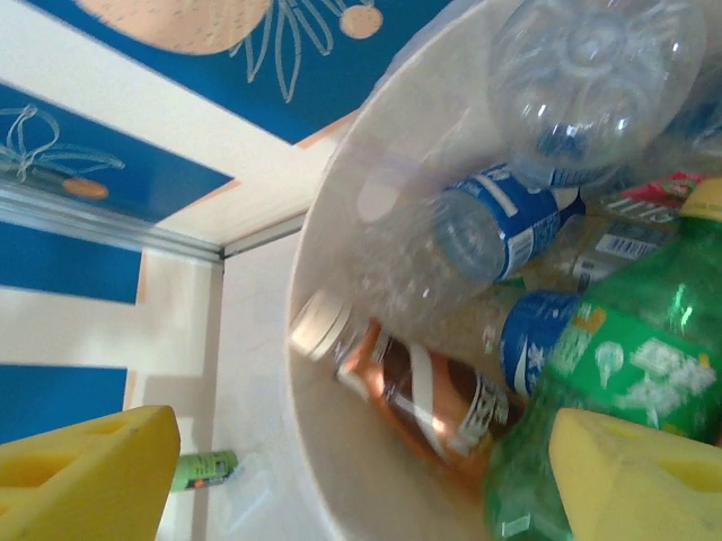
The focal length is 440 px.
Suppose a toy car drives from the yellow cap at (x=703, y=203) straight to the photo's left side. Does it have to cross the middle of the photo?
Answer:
Yes
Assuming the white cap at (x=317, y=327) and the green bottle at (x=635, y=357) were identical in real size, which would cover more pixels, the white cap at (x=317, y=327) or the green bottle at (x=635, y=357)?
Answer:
The green bottle
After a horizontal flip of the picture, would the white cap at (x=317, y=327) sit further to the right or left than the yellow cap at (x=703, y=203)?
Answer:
Right
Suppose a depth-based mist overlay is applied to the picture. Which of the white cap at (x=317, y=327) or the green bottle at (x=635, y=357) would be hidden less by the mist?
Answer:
The green bottle
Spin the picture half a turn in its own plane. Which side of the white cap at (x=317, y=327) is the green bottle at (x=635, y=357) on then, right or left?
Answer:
Left
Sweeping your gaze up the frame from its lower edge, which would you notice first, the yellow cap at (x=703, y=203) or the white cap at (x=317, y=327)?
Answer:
The white cap
